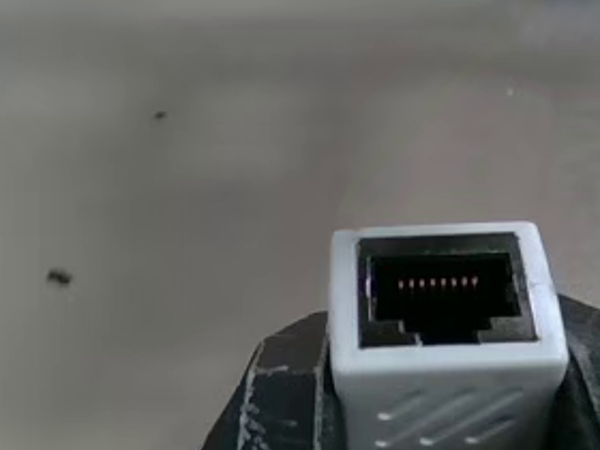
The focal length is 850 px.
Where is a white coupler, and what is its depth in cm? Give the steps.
Pixel: (442, 380)
Endpoints: (336, 391), (559, 383)
Apparent span = sqrt((559 - 336)**2 + (391 - 383)**2) = 223 px
Physical span ~ 2.0 cm
Depth = focal length * physical span / apparent span = 850 * 2.0 / 223 = 7.6 cm
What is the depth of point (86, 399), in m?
0.104
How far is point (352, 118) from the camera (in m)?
0.142
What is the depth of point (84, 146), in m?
0.139
